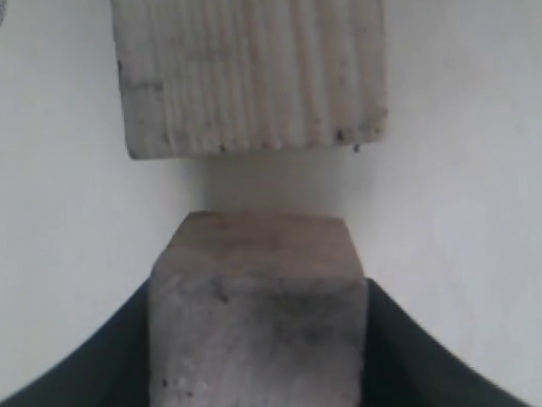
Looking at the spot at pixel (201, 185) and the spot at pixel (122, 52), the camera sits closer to the spot at pixel (122, 52).
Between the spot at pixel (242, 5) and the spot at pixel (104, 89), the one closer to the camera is the spot at pixel (242, 5).
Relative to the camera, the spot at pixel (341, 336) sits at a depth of 92 millimeters.
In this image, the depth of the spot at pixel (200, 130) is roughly 94 millimeters.
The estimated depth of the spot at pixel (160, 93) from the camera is 93 millimeters.
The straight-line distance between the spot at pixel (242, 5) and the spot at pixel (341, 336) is 60 millimeters.
